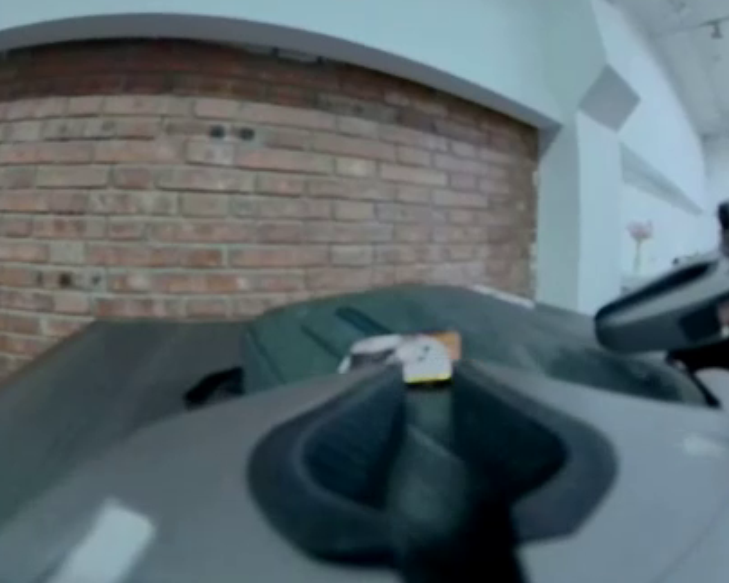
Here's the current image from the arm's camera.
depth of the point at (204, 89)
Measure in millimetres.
approx. 517 millimetres
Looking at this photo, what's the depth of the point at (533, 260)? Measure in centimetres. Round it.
approx. 95 centimetres
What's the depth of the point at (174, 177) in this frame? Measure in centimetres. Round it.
approx. 55 centimetres
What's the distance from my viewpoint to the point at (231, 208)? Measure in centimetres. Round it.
approx. 61 centimetres
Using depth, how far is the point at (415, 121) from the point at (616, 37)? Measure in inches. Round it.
approx. 40 inches
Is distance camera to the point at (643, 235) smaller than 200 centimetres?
yep
